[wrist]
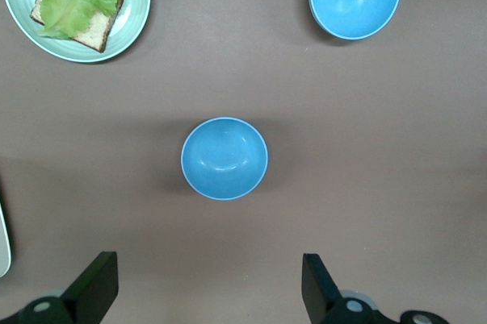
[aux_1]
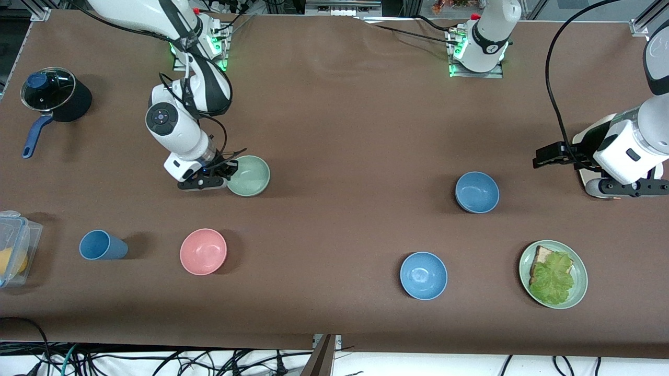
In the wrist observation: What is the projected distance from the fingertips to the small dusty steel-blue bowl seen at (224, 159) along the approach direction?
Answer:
around 36.2 centimeters
